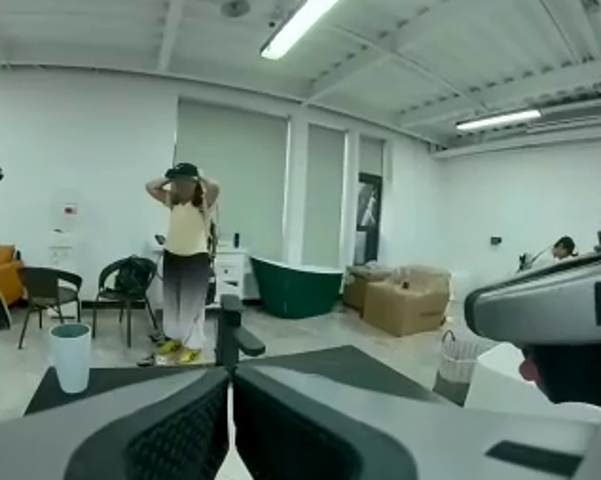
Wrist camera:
camera range to the point at (97, 232) ... 2.5 m
nearest to cam (the point at (55, 243)|the point at (332, 84)) ... the point at (55, 243)
depth of the point at (435, 355) ... 2.6 m
camera-to-point at (272, 340) distance ... 2.6 m
the point at (309, 257) distance to camera ... 4.2 m
the point at (308, 23) depth ... 1.8 m
